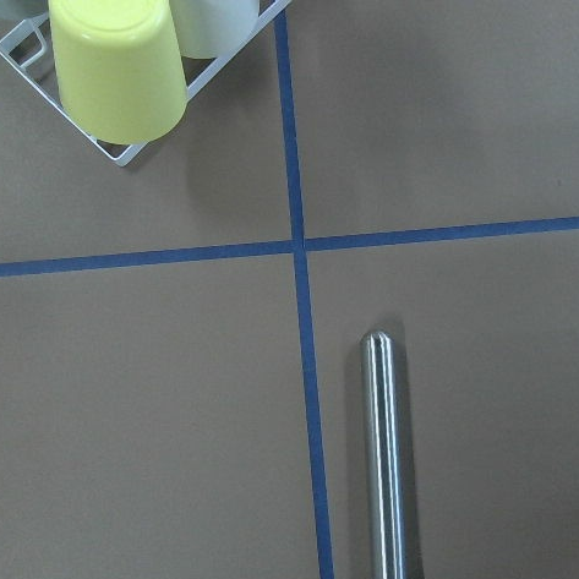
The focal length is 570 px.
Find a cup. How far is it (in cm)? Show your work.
Pixel: (120, 74)
Edges: (58, 75), (180, 62)
Size in pixels = √((180 − 58)² + (75 − 62)²) = 123 px
Actual size ≈ 6.9 cm
Depth = focal length × actual size ÷ size in pixels = 570 × 6.9 ÷ 123 = 32.0 cm
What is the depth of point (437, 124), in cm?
44.6
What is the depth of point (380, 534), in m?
0.398
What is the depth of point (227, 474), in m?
0.412
